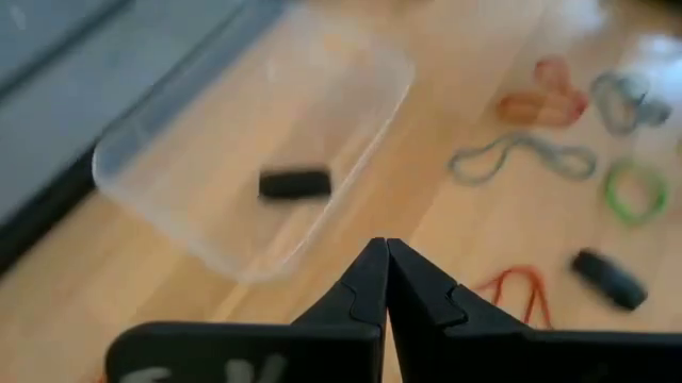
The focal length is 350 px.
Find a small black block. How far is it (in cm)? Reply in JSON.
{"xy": [295, 183], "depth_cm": 28.1}
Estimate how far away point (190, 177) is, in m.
0.29
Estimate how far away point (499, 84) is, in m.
0.35
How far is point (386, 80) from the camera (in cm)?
34.7
